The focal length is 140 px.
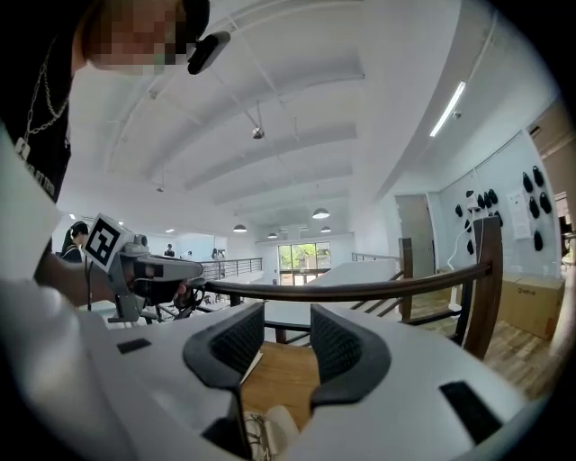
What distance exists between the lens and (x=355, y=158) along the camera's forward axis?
3.00 metres

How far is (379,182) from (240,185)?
397.9 cm

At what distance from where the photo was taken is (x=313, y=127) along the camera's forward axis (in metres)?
2.34

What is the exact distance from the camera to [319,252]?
5.61m

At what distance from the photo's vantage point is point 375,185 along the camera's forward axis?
6.783ft

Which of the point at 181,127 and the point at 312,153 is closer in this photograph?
the point at 181,127

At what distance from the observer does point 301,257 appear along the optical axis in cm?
579.8

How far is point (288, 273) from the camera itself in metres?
5.80

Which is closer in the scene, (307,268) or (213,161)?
(213,161)

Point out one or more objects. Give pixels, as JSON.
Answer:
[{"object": "case", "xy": [281, 422]}]

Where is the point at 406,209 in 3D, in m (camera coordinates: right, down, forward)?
(2.614, -0.580, 2.461)

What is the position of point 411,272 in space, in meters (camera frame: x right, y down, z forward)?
(1.677, 0.508, 1.456)

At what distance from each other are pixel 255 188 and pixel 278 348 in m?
4.61

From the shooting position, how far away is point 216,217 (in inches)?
206.45

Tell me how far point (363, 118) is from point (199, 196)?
549.9cm

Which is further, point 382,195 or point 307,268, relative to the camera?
point 307,268

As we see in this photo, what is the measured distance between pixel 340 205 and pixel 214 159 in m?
4.71

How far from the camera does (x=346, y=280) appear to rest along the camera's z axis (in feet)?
6.15
